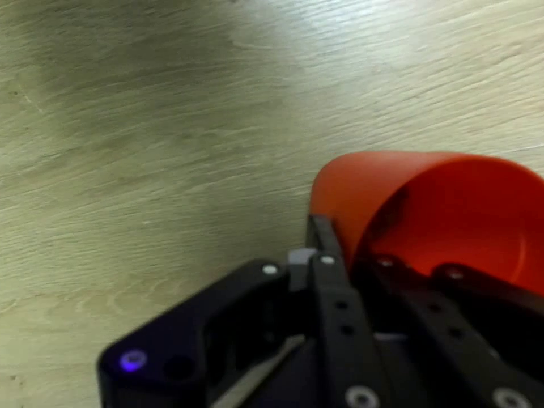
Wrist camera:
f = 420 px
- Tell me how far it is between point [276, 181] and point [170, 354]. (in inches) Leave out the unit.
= 8.4
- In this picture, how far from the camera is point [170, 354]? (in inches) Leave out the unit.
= 3.5
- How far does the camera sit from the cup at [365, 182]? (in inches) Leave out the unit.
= 6.5
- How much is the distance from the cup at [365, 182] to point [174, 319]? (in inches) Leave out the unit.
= 3.8
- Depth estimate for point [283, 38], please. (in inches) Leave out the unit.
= 10.7
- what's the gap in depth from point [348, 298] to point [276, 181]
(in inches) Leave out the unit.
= 7.5
